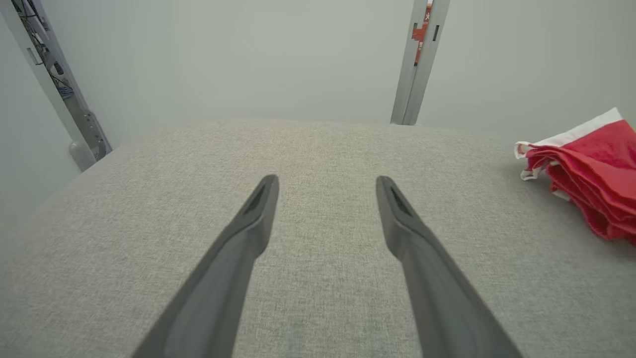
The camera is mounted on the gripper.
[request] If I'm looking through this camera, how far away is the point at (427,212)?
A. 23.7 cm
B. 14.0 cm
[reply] A. 23.7 cm
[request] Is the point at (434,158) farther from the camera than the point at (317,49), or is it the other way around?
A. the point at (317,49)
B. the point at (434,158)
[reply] A. the point at (317,49)
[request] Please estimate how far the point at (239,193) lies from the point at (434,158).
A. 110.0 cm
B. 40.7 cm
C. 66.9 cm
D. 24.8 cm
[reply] D. 24.8 cm
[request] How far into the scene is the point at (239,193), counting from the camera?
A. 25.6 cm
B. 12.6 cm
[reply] A. 25.6 cm
